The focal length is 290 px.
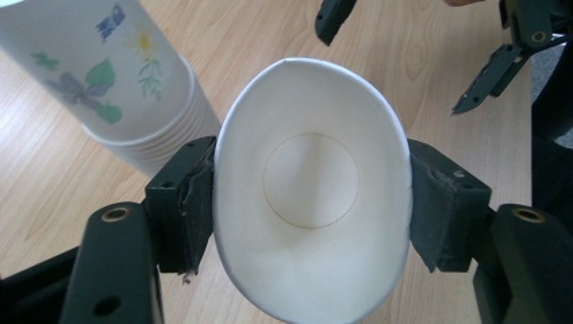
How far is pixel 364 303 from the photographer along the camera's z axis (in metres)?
0.09

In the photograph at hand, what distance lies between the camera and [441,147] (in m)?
0.25

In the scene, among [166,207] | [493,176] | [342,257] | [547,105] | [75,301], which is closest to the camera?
[75,301]

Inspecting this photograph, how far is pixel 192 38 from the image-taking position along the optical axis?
331 millimetres

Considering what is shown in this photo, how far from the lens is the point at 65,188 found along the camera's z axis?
0.27m

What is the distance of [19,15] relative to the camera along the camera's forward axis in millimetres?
101

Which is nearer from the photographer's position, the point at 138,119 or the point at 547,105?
the point at 138,119

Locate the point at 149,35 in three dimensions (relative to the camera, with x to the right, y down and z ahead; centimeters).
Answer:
(-6.5, -6.0, 13.8)

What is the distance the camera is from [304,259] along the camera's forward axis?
111mm

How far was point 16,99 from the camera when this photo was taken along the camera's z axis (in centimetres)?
31.6

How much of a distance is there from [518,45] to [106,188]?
12.38 inches

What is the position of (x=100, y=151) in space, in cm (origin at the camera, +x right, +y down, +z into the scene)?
(-17.9, -1.0, 28.0)

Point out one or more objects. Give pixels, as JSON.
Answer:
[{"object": "single white paper cup", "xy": [312, 182]}]

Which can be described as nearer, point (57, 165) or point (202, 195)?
point (202, 195)

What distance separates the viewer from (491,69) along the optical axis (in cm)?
14.9

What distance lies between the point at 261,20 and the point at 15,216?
1.010 feet

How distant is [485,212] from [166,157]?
169mm

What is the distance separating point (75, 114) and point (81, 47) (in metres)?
0.05
